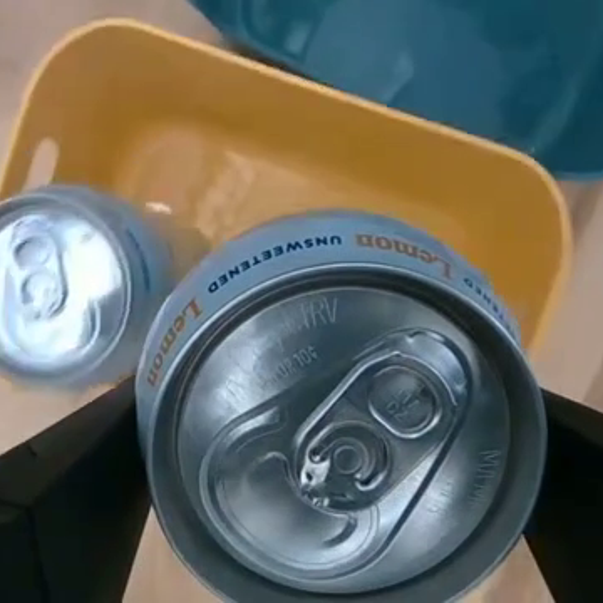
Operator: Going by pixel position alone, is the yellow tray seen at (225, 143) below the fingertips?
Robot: No.
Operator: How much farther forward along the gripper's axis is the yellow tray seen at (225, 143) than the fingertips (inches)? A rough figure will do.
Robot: 7 in ahead.
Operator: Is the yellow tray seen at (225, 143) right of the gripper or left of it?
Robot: Left!
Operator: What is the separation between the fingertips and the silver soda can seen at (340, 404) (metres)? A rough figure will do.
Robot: Estimated at 0.03 m.
